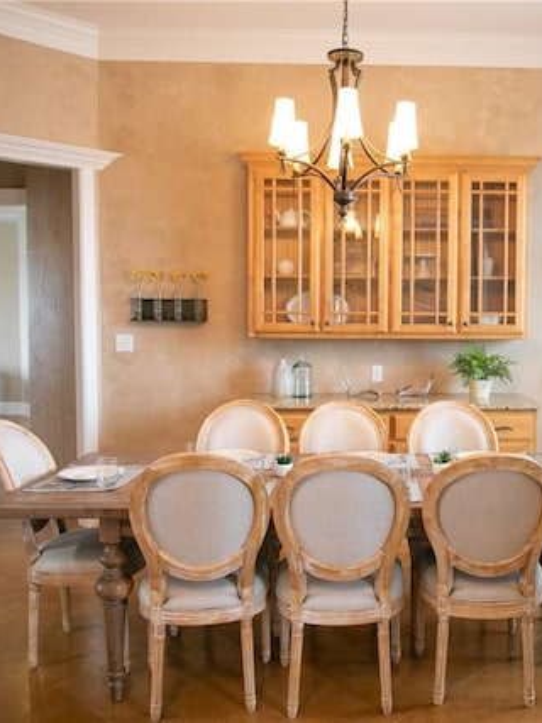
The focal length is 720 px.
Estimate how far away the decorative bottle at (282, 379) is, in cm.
465.6
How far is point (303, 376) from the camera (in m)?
4.609
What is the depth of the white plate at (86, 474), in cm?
285.2
